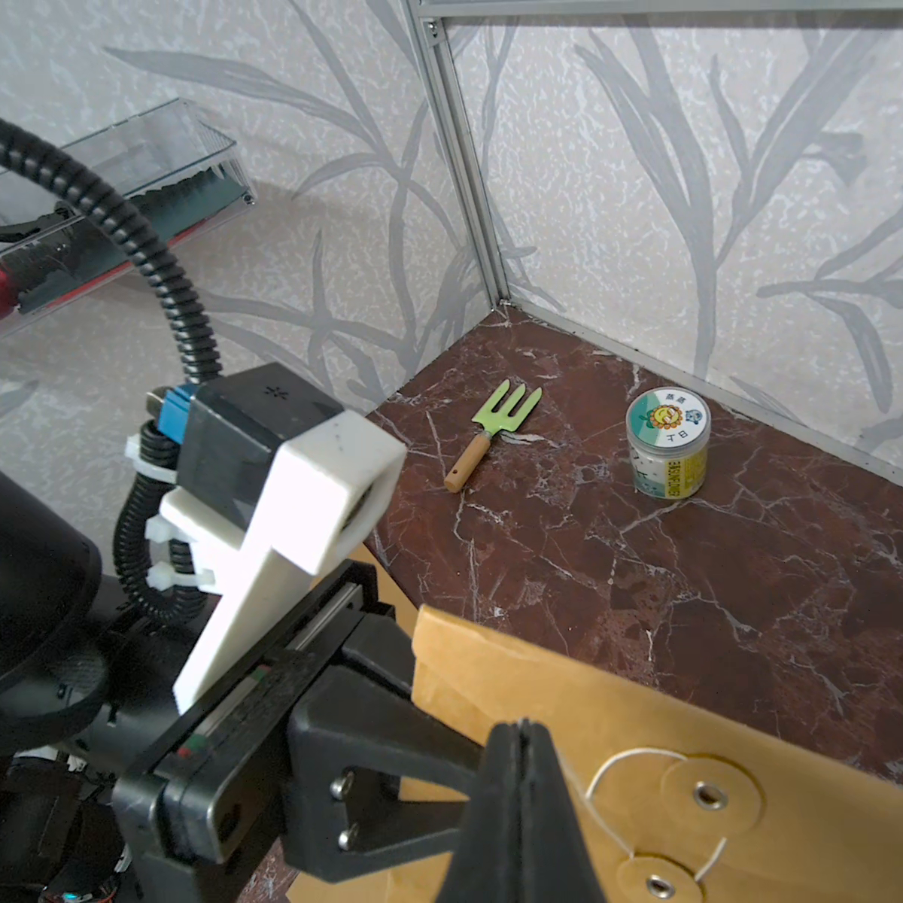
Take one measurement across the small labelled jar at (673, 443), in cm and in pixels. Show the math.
True span ≈ 7.6 cm
Endpoints: (629, 443), (707, 443)
Span in the image = 707 - 629 = 78 px
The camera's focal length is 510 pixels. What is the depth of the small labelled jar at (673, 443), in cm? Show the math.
Depth = focal length * true span / span in the image = 510 * 7.6 / 78 = 49.7 cm
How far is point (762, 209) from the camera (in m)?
0.495
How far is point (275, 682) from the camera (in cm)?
14.8
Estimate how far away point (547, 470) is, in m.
0.628
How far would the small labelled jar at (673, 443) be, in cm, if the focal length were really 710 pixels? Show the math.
Depth = focal length * true span / span in the image = 710 * 7.6 / 78 = 69.2 cm
